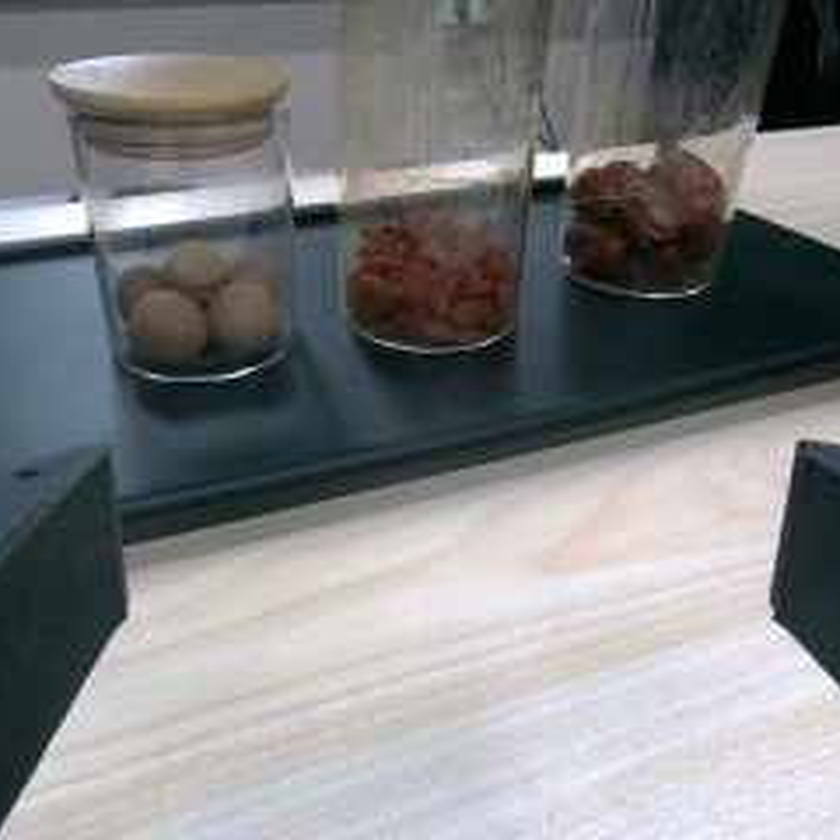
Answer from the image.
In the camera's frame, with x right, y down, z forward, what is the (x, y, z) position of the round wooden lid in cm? (-6.8, -8.7, 19.9)
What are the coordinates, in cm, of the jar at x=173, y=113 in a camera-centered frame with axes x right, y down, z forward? (-5.5, -7.9, 19.5)
